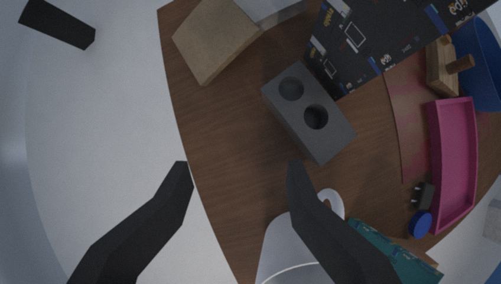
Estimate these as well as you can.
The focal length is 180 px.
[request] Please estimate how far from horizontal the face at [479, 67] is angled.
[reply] Around 88°.
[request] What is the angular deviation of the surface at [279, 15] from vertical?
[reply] Around 0°.
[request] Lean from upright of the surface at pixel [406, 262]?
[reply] Around 21°.
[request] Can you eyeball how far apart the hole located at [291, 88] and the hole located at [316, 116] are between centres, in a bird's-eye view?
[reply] Around 3 cm.
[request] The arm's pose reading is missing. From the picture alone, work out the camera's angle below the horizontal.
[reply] Around 83°.
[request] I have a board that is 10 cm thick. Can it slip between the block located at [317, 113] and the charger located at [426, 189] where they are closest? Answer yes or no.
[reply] Yes.
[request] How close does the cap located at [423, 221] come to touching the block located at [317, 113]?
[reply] Around 20 cm.
